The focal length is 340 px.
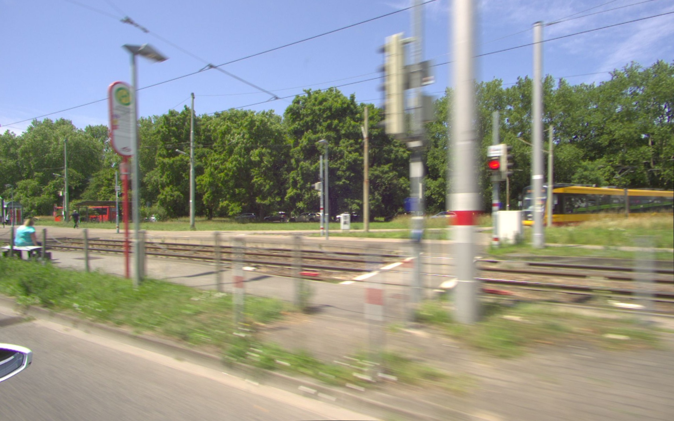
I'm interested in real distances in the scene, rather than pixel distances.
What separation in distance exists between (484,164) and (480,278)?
166 feet

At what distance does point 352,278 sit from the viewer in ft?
25.7

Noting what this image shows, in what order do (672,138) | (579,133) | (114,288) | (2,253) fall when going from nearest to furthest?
(114,288)
(2,253)
(672,138)
(579,133)

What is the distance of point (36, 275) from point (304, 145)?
33793 mm

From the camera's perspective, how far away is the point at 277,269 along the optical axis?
967 cm

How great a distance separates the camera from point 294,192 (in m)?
42.0

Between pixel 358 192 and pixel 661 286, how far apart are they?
33.2 metres

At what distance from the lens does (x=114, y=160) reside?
243 ft

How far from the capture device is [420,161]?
496 cm

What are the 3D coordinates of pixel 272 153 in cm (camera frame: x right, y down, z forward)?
(-820, -778, 4361)

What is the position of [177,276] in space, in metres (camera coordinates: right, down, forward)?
(-3.38, 1.21, 7.26)

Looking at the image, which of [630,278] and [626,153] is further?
[626,153]

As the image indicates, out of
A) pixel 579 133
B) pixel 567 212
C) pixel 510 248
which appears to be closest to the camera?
pixel 510 248

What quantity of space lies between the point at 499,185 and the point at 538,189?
5835cm

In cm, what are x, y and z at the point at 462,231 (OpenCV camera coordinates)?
(146, 16, 404)

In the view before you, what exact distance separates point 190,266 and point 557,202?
26.9m

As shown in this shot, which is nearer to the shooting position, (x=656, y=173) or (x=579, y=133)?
(x=656, y=173)

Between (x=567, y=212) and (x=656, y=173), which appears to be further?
(x=656, y=173)

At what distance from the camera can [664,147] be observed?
159 feet

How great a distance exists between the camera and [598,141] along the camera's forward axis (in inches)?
2294

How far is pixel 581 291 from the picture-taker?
255 inches

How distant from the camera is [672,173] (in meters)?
47.7

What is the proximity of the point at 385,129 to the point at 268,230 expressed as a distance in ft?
74.2
